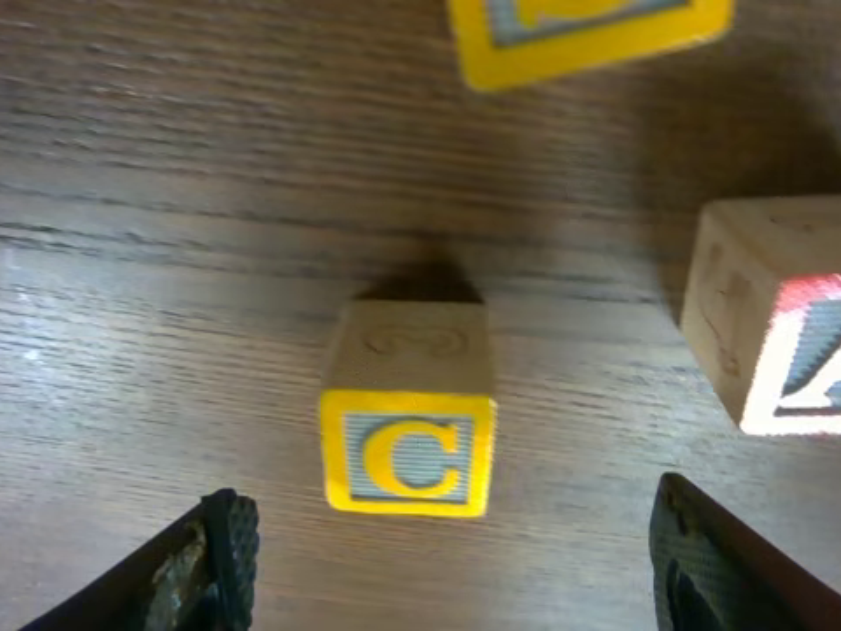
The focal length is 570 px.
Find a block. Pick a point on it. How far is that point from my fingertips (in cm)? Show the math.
Where the fingertips would meet: at (428, 518), depth ≈ 9.5 cm
Block: at (836, 312), depth ≈ 8.0 cm
Ahead = object depth − fingertip depth = 8.0 − 9.5 = -1.5 cm
Right of the fingertips ≈ 5.8 cm
Down from the fingertips ≈ -3.4 cm
Total distance = √(ahead² + right² + down²) = √((-1.5)² + 5.8² + (-3.4)²) = 6.9 cm
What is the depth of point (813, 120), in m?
0.096
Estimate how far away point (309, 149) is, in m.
0.102
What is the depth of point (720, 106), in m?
0.095
